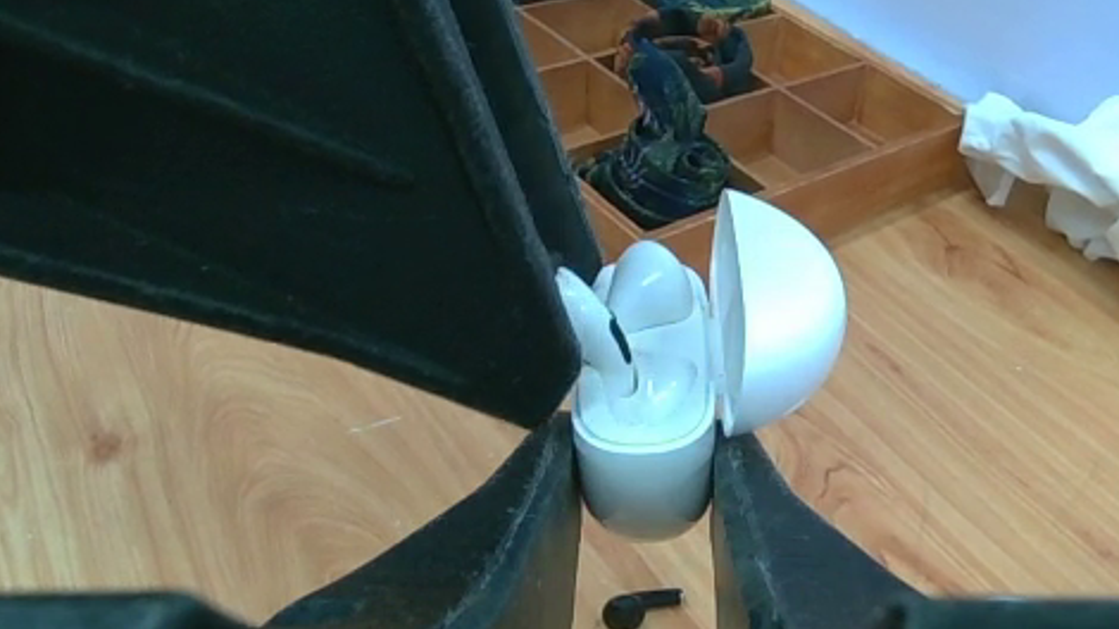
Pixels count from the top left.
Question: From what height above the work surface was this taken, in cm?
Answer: 30.8 cm.

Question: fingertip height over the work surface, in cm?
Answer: 19.6 cm.

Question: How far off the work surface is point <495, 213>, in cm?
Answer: 24.4 cm.

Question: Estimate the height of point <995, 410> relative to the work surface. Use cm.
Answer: 0.0 cm.

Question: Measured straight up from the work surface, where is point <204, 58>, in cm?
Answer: 26.0 cm.

